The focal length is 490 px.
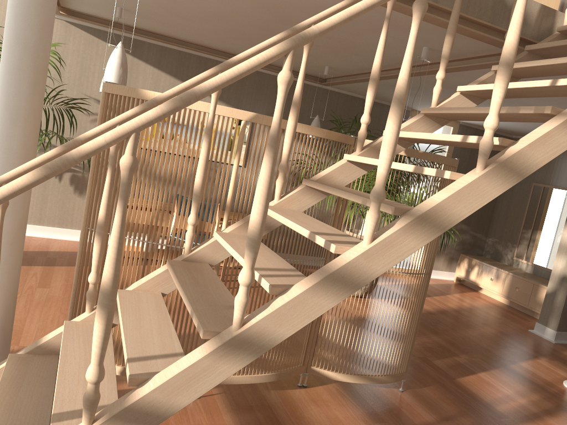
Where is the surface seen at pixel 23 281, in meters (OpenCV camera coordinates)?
(-2.15, 0.57, 4.07)

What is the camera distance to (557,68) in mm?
2574

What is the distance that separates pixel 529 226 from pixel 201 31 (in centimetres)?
535

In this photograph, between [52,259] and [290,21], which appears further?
[52,259]

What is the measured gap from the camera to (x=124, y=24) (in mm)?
5321

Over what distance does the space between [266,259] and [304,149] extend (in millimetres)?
4534

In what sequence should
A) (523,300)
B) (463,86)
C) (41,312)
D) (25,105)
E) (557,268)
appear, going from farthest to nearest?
(523,300) → (557,268) → (41,312) → (463,86) → (25,105)

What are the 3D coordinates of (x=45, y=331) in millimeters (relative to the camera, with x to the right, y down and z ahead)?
(-1583, 789, 3260)

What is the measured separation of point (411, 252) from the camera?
178 centimetres

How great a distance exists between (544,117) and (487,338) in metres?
3.55

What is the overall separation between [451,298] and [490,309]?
49cm

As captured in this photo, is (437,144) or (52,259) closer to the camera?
(437,144)

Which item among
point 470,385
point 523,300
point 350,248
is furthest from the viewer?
point 523,300

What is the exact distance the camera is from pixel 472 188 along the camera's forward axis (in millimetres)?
1829

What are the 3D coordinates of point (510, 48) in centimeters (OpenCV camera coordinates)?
(83, -60, 179)

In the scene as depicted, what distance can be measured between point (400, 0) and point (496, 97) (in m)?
1.27

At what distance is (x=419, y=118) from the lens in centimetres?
278

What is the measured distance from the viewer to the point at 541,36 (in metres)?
3.16

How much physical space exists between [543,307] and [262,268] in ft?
16.0

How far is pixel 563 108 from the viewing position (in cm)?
475

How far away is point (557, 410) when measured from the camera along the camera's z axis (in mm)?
3625

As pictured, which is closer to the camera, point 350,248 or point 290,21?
point 350,248

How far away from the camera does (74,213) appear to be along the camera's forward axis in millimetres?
5611
